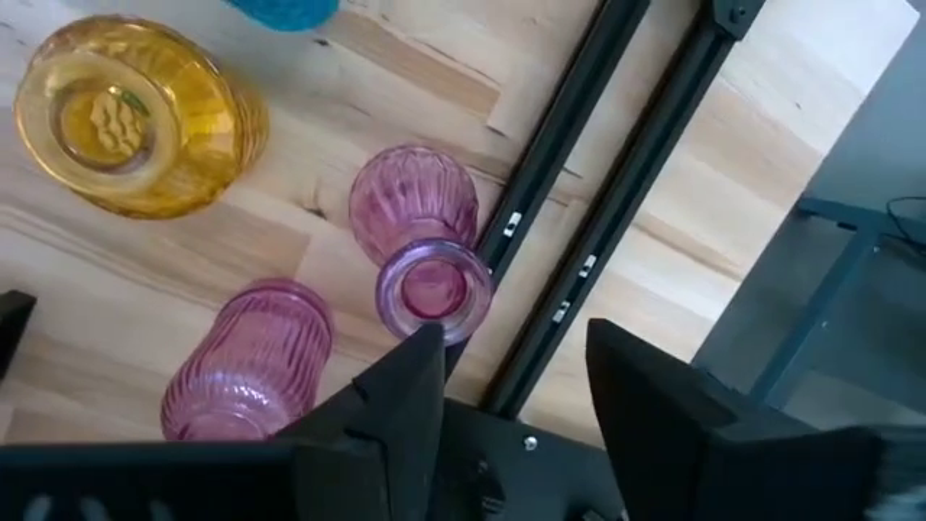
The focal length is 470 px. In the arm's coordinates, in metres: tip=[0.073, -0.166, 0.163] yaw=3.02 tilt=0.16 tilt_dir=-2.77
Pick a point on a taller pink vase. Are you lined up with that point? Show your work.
Taller pink vase: at (430, 284)
Spot straight below the gripper: (492, 292)
Error right in the picture ~ -0.018 m
Error up in the picture ~ 0.003 m
Picture right, in the arm's axes = (cos(yaw), sin(yaw)) = (cos(3.02), sin(3.02)) = (-0.993, 0.121)
Picture up, in the arm's axes = (-sin(yaw), cos(yaw)) = (-0.121, -0.993)
Move = error right * picture right + error up * picture up = -0.018 * (-0.993, 0.121) + 0.003 * (-0.121, -0.993) = (0.018, -0.005) m
New position = tip + move = (0.073, -0.166) + (0.018, -0.005) = (0.091, -0.171) m
Distance to move = sqrt(0.018**2 + (-0.005)**2) = 0.019 m
Lined up (within 0.02 m)? 0.019 < 0.02, so yes
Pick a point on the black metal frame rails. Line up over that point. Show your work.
Black metal frame rails: at (614, 217)
Spot straight below the gripper: (492, 292)
Error right in the picture ~ 0.099 m
Error up in the picture ~ -0.006 m (measured in the arm's xy plane; from this camera angle, the point appears above the landing spot)
Picture right, in the arm's axes = (cos(yaw), sin(yaw)) = (cos(3.02), sin(3.02)) = (-0.993, 0.121)
Picture up, in the arm's axes = (-sin(yaw), cos(yaw)) = (-0.121, -0.993)
Move = error right * picture right + error up * picture up = 0.099 * (-0.993, 0.121) + (-0.006) * (-0.121, -0.993) = (-0.098, 0.018) m
New position = tip + move = (0.073, -0.166) + (-0.098, 0.018) = (-0.025, -0.148) m
Distance to move = sqrt((-0.098)**2 + 0.018**2) = 0.100 m
Already lined up (within 0.02 m)? 0.100 >= 0.02, so no
